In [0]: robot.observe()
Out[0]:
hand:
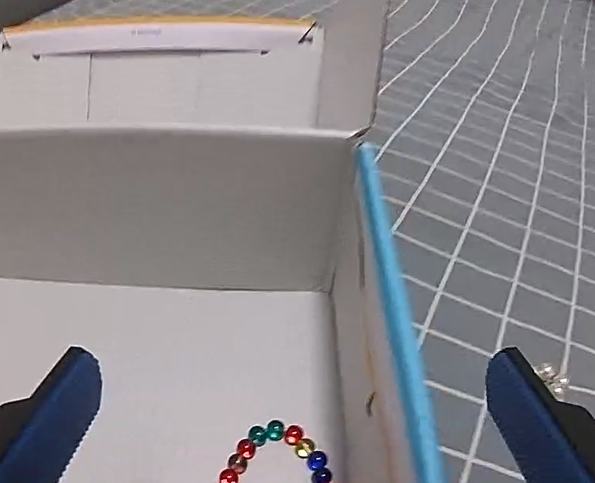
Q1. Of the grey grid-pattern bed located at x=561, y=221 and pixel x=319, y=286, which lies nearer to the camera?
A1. Pixel x=319, y=286

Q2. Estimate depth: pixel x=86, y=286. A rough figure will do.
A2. Roughly 295 millimeters

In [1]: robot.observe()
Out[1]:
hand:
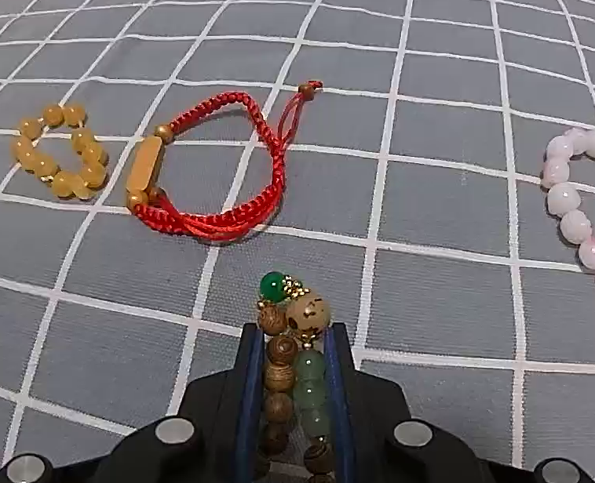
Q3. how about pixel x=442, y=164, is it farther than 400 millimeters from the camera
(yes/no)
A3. No

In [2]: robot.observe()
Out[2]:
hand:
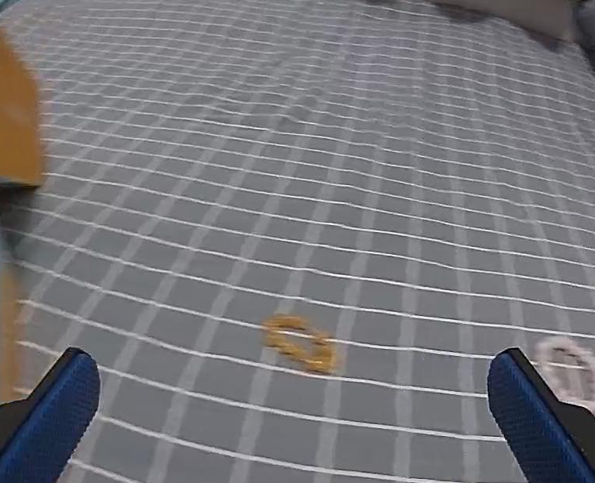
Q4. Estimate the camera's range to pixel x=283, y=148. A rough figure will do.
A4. Roughly 594 millimeters

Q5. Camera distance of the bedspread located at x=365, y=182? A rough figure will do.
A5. Roughly 553 millimeters

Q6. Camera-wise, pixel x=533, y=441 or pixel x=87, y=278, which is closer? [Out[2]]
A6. Pixel x=533, y=441

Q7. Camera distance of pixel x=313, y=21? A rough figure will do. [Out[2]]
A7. Roughly 950 millimeters

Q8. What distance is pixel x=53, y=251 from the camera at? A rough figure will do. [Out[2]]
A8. Roughly 401 millimeters

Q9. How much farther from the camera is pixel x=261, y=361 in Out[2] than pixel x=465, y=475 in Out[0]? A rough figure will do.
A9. 114 millimeters

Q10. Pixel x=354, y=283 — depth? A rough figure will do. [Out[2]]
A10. Roughly 415 millimeters

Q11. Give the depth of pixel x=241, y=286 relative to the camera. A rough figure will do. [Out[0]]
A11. Roughly 303 millimeters

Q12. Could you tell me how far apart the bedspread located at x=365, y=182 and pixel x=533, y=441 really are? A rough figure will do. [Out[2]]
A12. Roughly 481 millimeters

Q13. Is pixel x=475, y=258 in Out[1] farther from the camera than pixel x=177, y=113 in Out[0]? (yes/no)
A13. No

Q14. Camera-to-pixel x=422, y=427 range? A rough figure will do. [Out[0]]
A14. Roughly 133 millimeters

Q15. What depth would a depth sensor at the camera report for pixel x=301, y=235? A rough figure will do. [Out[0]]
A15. Roughly 271 millimeters

